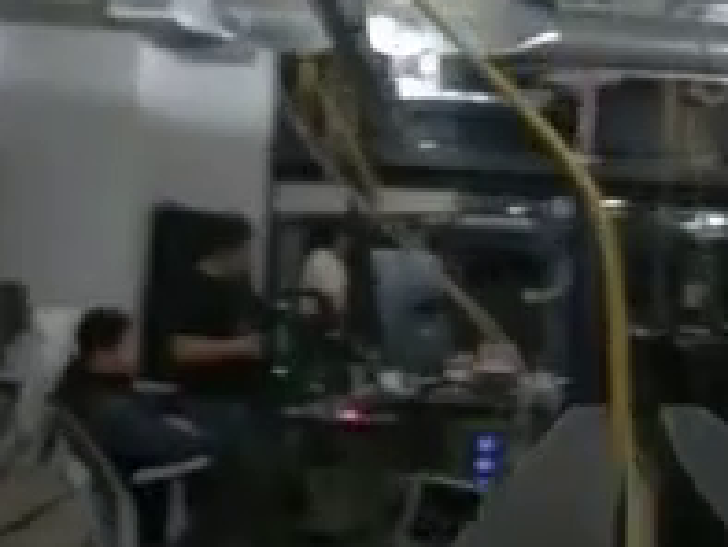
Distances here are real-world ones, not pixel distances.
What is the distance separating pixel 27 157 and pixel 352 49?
140.5 centimetres

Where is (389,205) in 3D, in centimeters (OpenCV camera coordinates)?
(11.7, -26.3, 464.1)

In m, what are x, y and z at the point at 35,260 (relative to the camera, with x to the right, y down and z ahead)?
(-1.271, -0.054, 4.981)

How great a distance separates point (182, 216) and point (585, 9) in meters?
1.83

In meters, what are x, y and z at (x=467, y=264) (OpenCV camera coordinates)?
(0.402, -0.035, 4.486)

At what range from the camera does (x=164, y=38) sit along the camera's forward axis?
5.03 metres

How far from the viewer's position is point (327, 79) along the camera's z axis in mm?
4858

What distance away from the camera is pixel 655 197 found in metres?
4.95

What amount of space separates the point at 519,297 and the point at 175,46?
5.771 ft

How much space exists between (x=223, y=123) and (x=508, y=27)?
1.22 m

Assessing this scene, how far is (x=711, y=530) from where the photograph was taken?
0.08 metres

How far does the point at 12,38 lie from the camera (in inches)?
199.26

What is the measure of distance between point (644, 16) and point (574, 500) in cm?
504.5

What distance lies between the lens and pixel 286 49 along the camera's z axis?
191.71 inches

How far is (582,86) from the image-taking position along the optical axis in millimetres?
4984

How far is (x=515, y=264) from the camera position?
175.46 inches

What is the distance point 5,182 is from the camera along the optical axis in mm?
5037

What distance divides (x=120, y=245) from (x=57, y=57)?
0.81 m
